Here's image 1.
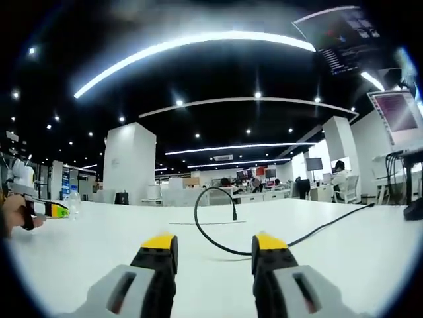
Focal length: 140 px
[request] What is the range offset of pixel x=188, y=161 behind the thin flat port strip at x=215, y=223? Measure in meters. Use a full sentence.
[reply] Relative to the camera, pixel x=188, y=161 is deeper than the thin flat port strip at x=215, y=223 by 4.62 meters.
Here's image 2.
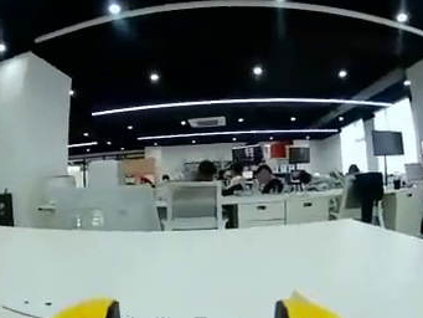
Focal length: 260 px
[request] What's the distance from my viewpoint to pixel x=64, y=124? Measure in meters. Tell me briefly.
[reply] Measured from the camera, pixel x=64, y=124 is 3.06 meters away.
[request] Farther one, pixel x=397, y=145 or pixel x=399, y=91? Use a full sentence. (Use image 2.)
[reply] Between pixel x=397, y=145 and pixel x=399, y=91, the greater distance from the camera belongs to pixel x=399, y=91.
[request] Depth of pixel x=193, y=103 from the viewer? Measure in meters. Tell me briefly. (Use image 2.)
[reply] The range from the camera to pixel x=193, y=103 is 4.56 meters.
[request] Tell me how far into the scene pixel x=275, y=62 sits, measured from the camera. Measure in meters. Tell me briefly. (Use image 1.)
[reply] The camera depth at pixel x=275, y=62 is 1.75 meters.
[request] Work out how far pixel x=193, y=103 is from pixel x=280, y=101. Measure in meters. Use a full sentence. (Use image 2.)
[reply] The segment joining pixel x=193, y=103 and pixel x=280, y=101 has a length of 1.59 meters.
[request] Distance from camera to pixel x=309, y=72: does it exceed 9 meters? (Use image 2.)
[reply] Nope.
